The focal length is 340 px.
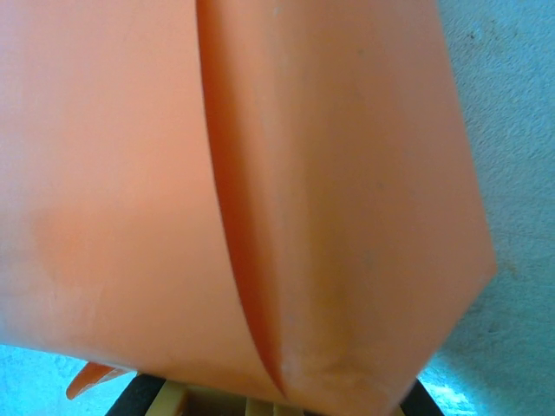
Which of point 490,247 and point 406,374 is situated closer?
point 406,374

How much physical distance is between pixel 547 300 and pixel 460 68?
0.191 feet

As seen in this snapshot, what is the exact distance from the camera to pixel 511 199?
0.080m

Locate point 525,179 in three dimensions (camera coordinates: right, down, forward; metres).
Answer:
(0.057, -0.006, 0.078)

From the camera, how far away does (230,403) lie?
61 millimetres

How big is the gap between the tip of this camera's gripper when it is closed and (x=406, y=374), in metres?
0.040

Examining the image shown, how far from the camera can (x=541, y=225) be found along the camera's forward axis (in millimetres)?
76

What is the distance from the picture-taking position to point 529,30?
7.6 centimetres

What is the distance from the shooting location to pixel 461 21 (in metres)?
0.084

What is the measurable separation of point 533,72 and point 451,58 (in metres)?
0.018

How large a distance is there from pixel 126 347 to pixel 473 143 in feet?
0.299

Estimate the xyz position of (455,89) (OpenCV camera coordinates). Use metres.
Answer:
(0.045, -0.029, 0.085)

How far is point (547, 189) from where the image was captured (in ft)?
0.247

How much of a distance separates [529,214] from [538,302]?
20 mm

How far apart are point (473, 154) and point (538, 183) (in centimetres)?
1.5

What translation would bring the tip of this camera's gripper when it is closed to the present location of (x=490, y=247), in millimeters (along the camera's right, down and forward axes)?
(51, -24, -12)

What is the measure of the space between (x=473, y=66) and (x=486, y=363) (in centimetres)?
7.4

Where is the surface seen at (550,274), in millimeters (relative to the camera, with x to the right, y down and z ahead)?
(62, 15, 76)

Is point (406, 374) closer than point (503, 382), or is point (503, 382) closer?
point (406, 374)

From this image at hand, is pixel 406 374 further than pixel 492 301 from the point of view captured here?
No

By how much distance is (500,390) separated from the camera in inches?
3.29

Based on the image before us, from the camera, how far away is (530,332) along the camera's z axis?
3.10 inches

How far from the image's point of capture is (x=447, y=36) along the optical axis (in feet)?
0.282
